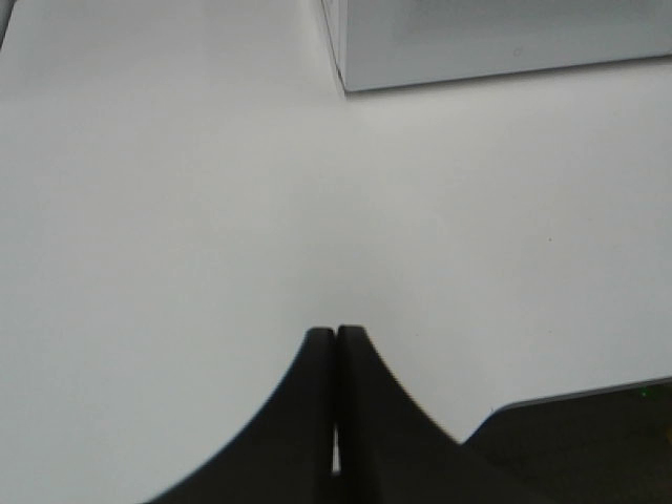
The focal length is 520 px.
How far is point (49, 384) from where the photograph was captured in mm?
391

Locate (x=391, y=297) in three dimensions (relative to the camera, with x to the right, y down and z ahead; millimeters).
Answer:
(47, 56, 422)

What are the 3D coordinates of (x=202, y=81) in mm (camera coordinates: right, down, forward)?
(-142, -160, 562)

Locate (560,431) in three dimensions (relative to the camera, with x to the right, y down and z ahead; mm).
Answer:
(164, 147, 380)

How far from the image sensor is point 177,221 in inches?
18.40

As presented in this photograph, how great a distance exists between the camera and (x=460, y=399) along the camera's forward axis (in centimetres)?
37.8

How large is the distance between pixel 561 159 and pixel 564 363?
7.91 inches

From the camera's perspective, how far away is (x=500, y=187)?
47.8 centimetres

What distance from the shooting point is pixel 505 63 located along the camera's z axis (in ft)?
1.734

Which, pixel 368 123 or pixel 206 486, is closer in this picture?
pixel 206 486

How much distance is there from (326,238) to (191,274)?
118 mm

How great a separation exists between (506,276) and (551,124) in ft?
0.599

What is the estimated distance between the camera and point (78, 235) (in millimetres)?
462

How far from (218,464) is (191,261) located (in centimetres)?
39.3

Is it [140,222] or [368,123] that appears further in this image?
[368,123]

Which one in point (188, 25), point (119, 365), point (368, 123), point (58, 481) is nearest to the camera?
point (58, 481)

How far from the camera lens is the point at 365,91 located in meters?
0.548

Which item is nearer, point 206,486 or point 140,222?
point 206,486

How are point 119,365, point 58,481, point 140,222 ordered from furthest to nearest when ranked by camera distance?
point 140,222 → point 119,365 → point 58,481

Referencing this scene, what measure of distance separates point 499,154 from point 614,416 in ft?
0.798

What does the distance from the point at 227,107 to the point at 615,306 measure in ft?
1.324

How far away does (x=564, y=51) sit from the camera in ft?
1.719

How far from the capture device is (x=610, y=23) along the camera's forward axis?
0.502 metres
